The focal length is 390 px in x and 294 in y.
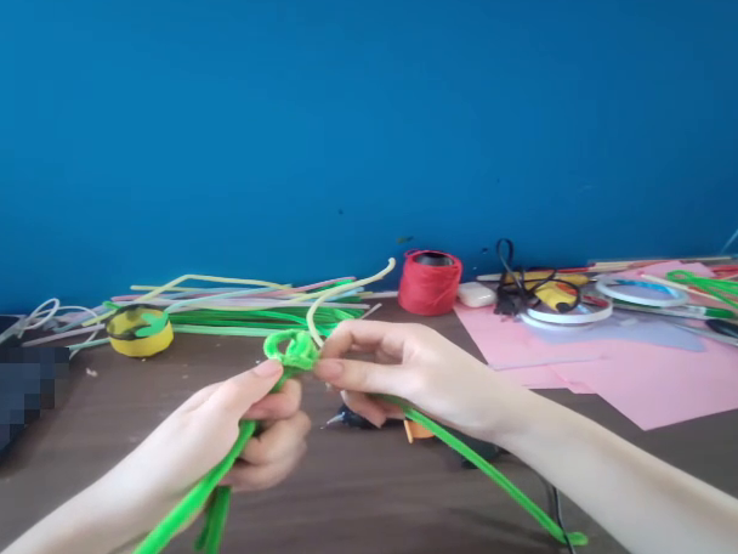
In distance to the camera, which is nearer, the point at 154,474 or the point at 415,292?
the point at 154,474

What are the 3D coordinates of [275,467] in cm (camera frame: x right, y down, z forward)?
(-4.3, 11.8, 17.1)

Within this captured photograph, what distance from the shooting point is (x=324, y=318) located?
17.80 inches

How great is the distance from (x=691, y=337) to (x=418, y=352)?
406 mm

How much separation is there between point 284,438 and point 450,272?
328mm

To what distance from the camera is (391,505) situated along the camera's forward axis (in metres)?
0.27

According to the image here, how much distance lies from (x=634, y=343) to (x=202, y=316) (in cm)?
47.9

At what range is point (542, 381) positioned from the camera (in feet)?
1.28

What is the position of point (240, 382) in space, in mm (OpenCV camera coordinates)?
(-59, 64, 168)

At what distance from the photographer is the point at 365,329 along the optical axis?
0.22 m

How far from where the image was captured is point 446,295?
467mm

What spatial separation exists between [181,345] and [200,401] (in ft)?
0.90

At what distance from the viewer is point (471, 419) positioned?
0.620ft

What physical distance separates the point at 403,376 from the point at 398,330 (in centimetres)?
3.6

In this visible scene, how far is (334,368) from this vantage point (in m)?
0.19

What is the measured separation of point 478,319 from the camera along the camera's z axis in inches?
19.19

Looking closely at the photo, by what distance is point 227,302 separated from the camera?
45.2 cm

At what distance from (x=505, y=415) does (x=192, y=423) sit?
14.3cm

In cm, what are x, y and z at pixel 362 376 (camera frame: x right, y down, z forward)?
(-0.4, 6.6, 19.2)
